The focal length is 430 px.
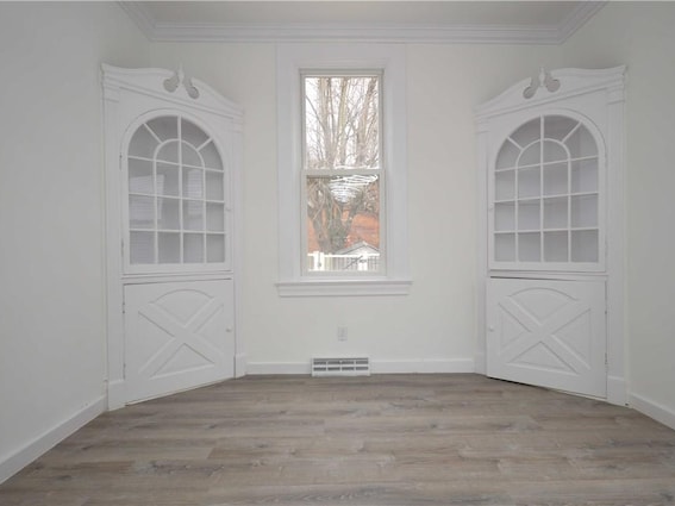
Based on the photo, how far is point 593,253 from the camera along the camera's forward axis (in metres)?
3.06

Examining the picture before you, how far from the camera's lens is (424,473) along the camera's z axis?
2065 millimetres

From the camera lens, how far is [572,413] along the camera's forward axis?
2762mm

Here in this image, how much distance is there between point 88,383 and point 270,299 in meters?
1.45

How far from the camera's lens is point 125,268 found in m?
3.06

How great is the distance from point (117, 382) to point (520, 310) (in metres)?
3.05

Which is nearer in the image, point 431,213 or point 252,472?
point 252,472

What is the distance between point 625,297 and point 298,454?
7.92 ft

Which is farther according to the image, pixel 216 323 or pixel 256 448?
pixel 216 323

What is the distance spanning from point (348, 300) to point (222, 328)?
1081 millimetres

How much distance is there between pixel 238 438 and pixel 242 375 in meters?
1.19

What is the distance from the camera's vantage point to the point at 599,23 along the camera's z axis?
3.20 metres

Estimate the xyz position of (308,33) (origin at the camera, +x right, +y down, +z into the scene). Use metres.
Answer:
(-0.24, -1.86, 3.62)

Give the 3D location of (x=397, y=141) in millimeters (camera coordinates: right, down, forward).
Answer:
(517, -968, 3678)

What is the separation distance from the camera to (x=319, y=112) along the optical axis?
12.6 ft

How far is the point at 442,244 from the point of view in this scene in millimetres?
3692

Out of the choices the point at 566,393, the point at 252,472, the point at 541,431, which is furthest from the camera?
the point at 566,393

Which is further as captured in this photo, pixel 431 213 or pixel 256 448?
pixel 431 213

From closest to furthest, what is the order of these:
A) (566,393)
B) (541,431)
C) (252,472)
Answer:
(252,472) → (541,431) → (566,393)

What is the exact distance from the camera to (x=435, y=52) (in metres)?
3.67

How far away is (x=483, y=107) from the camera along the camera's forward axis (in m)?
3.56

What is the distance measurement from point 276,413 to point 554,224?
248 cm

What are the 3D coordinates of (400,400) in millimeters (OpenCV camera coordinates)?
(451, 1050, 3025)
